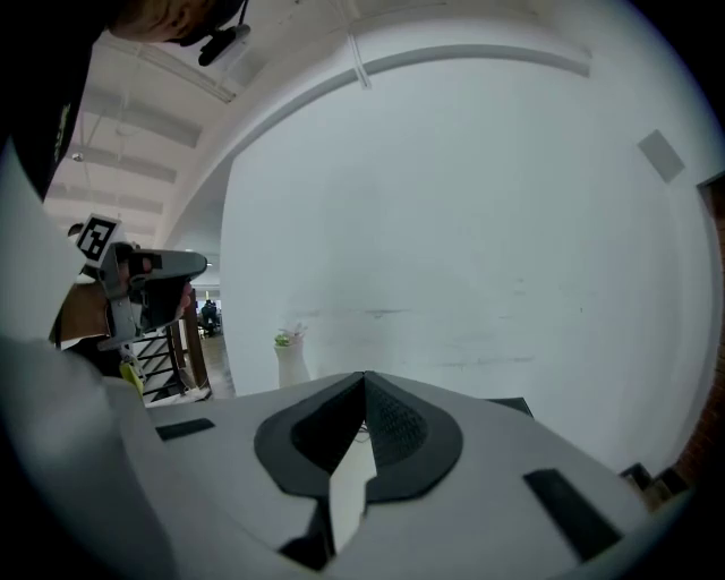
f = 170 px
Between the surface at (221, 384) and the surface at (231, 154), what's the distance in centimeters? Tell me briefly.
Measured in 3D, the distance from the surface at (221, 384) to the surface at (231, 154) is 301.5 centimeters.
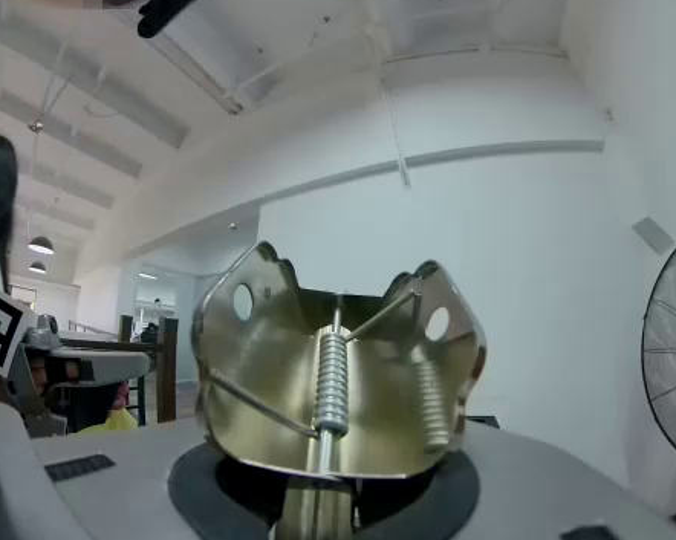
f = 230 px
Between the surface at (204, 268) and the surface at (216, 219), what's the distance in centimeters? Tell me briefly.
Measured in 3D, the distance from the surface at (204, 268) to the surface at (216, 219) is 312.1 centimeters.
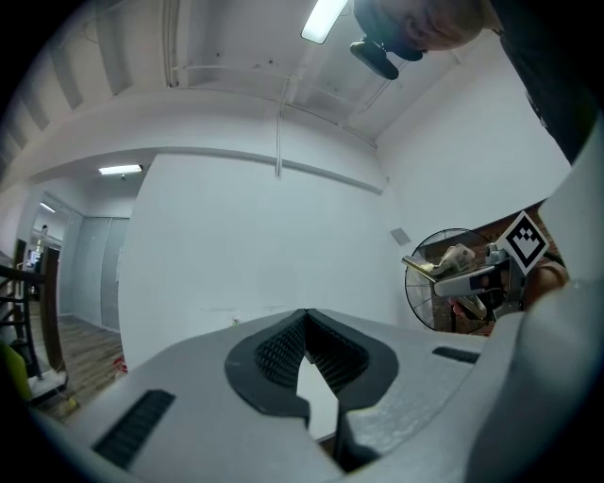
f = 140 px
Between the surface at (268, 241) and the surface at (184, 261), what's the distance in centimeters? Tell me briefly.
Measured in 3D, the distance from the surface at (268, 241) to the surface at (184, 261) is 52.9 centimeters.
